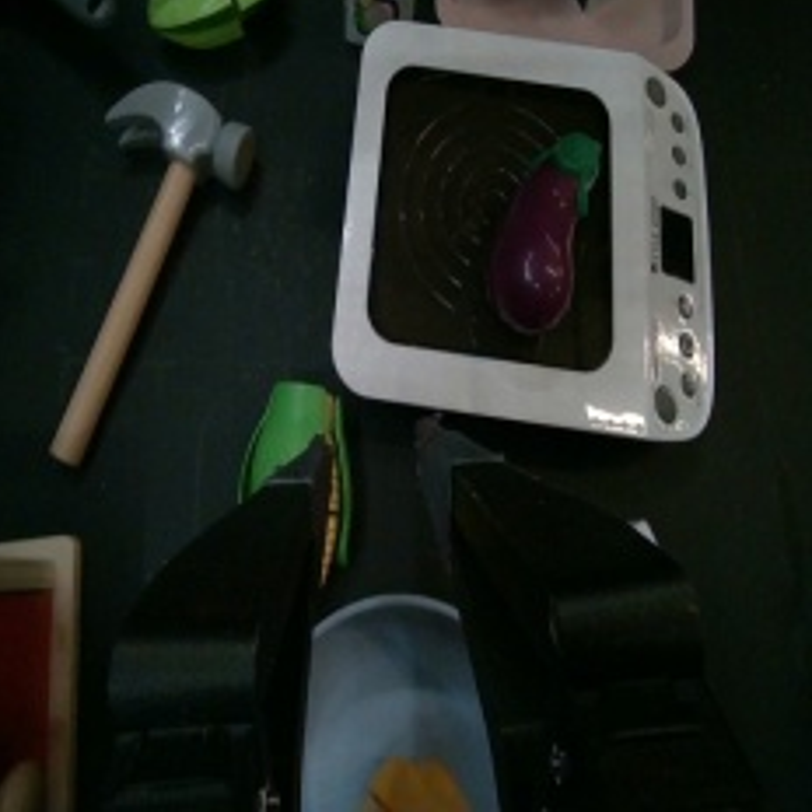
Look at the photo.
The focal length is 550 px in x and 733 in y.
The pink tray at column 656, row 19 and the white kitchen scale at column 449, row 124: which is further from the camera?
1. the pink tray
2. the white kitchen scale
1

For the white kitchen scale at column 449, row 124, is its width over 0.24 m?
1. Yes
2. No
2

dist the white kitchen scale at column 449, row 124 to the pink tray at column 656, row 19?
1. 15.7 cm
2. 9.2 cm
1

